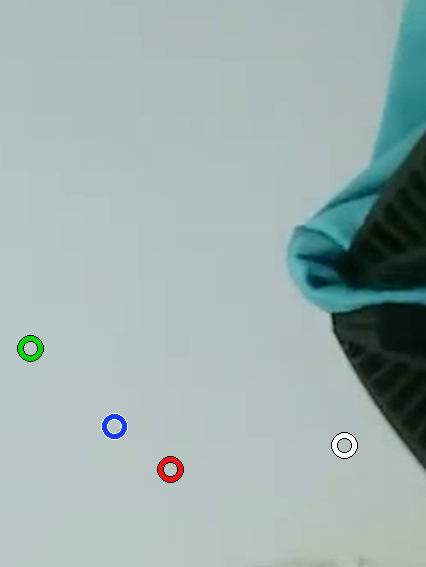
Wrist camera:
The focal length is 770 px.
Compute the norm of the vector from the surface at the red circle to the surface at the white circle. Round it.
about 14 centimetres
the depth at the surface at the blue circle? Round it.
about 56 centimetres
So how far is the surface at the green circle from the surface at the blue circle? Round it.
about 8 centimetres
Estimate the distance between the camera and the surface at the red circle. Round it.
about 57 centimetres
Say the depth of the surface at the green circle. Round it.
about 54 centimetres
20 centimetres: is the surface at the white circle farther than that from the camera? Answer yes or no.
yes
